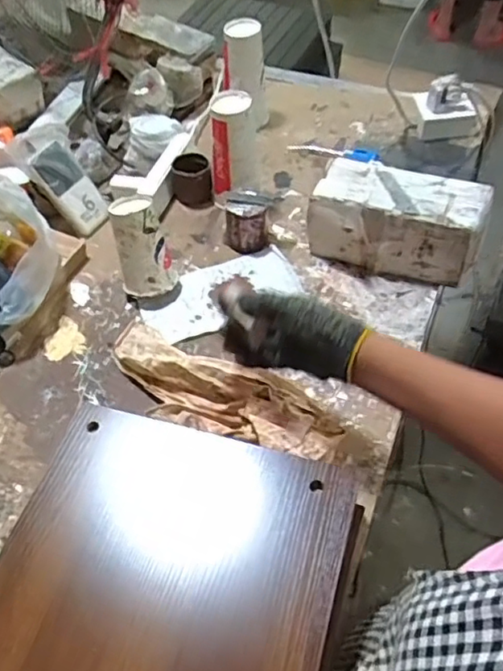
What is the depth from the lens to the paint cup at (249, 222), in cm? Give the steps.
Edges: (249, 190), (249, 254)
Actual size parallel to the image plane ≈ 9.5 cm
Size in the image = 254 - 190 = 64 px
Focal length ≈ 600 px
Distance = focal length * actual size / size in the image = 600 * 9.5 / 64 = 89.1 cm
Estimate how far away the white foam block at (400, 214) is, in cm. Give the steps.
Edges: (307, 204), (481, 240)
Actual size parallel to the image plane ≈ 24.4 cm
Size in the image = sqrt((481 - 307)^2 + (240 - 204)^2) = 178 px
Distance = focal length * actual size / size in the image = 600 * 24.4 / 178 = 82.2 cm
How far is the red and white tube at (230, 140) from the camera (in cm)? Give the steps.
Edges: (218, 93), (221, 202)
Actual size parallel to the image plane ≈ 16.8 cm
Size in the image = sqrt((221 - 218)^2 + (202 - 93)^2) = 109 px
Distance = focal length * actual size / size in the image = 600 * 16.8 / 109 = 92.5 cm
